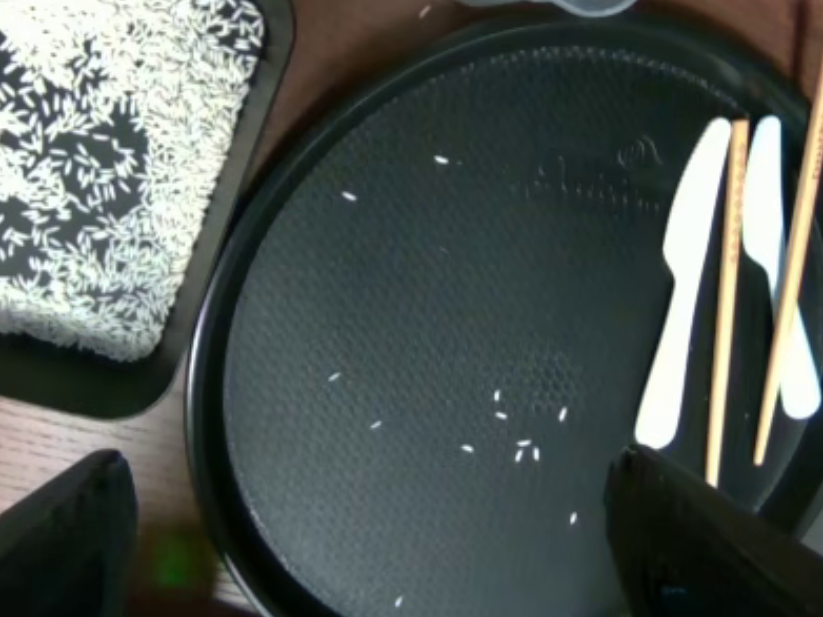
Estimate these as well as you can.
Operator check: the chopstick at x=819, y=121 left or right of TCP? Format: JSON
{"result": "right"}

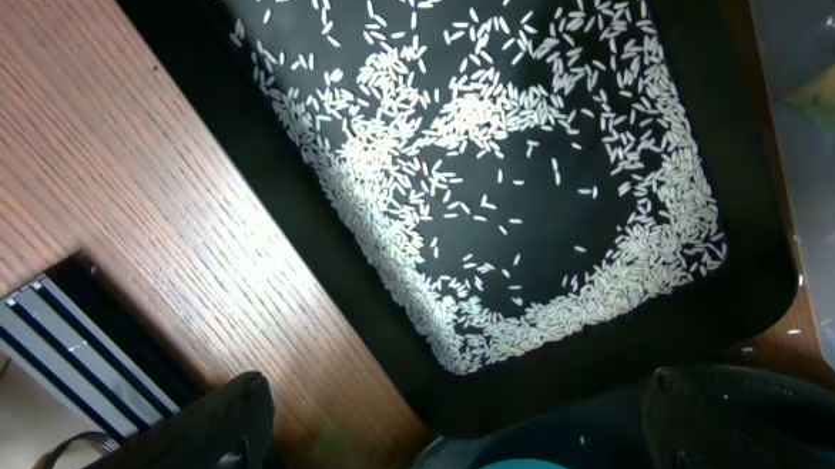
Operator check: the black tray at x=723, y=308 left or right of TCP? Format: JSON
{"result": "right"}

